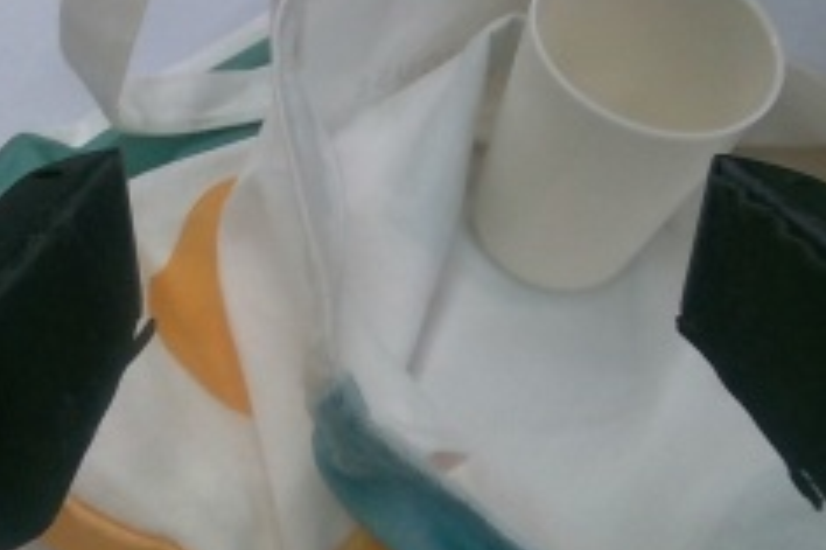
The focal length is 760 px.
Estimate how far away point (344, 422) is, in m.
0.141
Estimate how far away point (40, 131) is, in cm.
30.4
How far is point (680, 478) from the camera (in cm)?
24.3
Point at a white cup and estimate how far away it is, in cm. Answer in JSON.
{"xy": [645, 78], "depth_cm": 25.6}
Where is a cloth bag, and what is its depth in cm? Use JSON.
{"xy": [432, 485], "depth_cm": 13.8}
